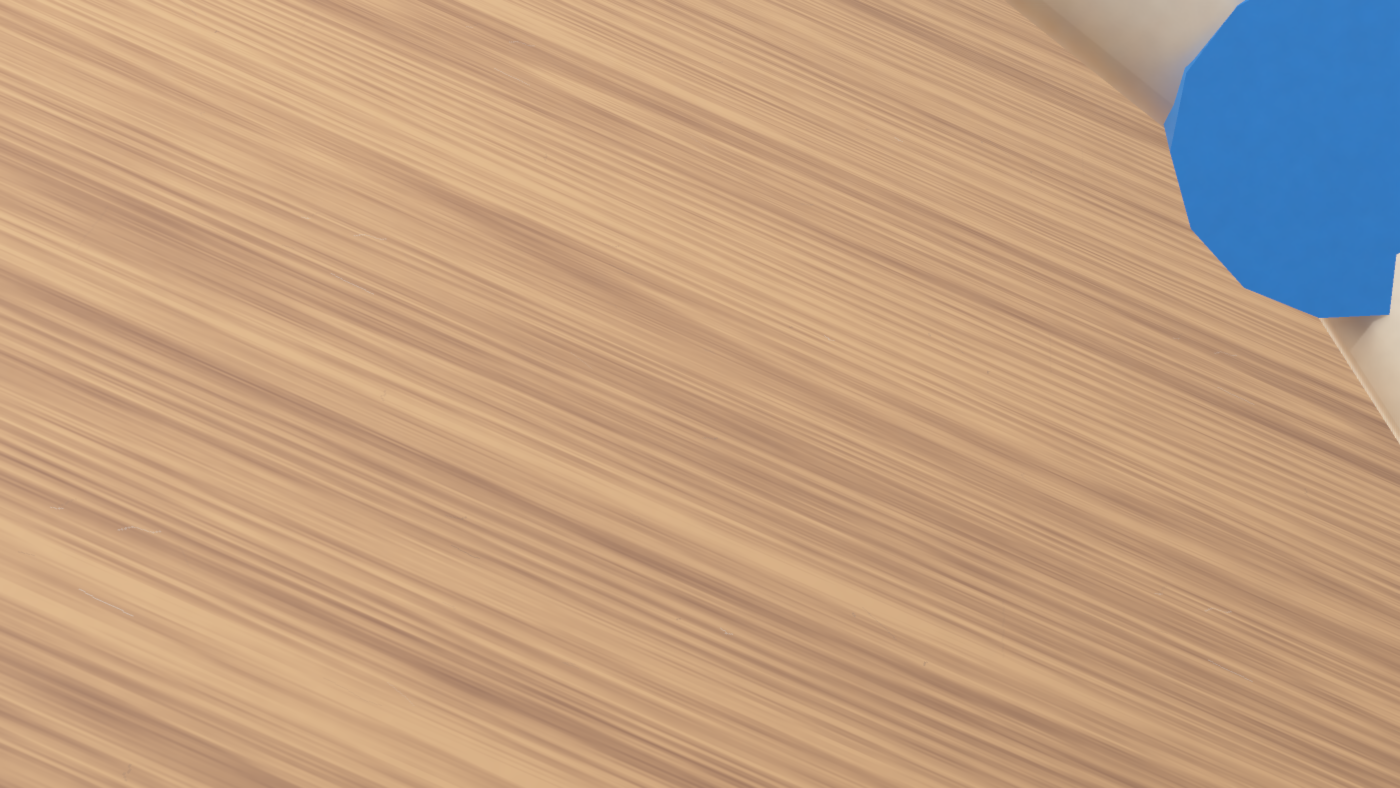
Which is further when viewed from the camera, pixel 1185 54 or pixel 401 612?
pixel 401 612

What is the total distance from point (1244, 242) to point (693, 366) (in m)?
0.79

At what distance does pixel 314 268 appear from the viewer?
1.47 m

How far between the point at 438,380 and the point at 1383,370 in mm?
691

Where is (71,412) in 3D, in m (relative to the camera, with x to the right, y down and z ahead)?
(-0.185, 0.005, 1.265)

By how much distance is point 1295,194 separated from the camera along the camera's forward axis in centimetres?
74.4

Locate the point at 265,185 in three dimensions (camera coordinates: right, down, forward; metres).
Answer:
(-0.155, -0.074, 1.525)

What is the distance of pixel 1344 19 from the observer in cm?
73.3

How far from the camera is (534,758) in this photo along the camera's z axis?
1.18 metres

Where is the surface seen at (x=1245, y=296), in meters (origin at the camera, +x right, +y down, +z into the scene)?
(0.246, -0.044, 1.933)

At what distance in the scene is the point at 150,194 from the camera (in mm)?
1468

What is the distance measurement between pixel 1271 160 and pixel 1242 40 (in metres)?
0.02

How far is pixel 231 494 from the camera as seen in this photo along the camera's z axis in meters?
1.26

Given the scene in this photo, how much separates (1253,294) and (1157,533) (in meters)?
0.39

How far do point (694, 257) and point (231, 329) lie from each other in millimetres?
311

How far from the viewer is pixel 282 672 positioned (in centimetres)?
116.0

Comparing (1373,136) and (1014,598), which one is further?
(1014,598)

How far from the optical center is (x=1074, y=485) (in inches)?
62.39

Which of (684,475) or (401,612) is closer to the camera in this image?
(401,612)

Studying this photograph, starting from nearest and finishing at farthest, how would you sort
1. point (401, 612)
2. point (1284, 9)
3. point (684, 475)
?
point (1284, 9), point (401, 612), point (684, 475)

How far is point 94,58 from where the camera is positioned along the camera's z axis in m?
1.58

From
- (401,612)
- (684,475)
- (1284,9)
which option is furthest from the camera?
(684,475)

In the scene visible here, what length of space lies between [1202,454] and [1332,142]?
3.121 ft
